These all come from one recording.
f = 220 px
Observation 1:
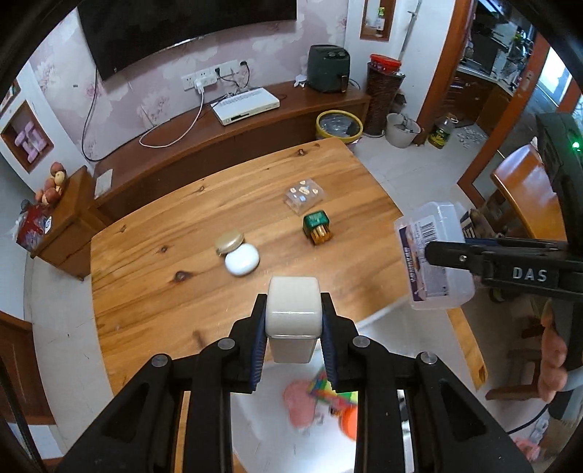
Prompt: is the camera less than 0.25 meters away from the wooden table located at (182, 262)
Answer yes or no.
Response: no

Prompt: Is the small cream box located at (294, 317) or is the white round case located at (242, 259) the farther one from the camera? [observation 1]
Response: white round case

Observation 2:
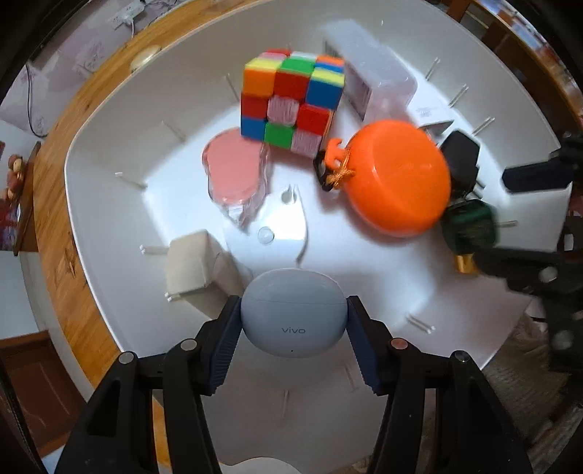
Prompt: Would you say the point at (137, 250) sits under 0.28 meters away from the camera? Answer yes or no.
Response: yes

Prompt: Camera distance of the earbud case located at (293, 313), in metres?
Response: 0.095

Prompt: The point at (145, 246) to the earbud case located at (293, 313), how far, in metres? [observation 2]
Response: 0.115

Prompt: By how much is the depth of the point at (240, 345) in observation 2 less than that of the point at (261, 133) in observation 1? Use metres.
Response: 0.888

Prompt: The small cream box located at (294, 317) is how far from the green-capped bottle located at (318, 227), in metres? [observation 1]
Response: 0.258

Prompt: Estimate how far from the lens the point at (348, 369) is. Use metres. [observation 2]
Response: 0.134

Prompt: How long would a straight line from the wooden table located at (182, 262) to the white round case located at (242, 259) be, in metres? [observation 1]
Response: 0.115

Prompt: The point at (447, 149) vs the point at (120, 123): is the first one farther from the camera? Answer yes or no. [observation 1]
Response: yes

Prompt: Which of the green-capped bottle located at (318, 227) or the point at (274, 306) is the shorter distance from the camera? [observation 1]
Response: point at (274, 306)

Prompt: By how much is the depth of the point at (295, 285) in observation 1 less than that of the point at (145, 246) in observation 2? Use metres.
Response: 0.029

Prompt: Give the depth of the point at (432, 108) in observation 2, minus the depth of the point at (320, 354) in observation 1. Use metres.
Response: -0.162

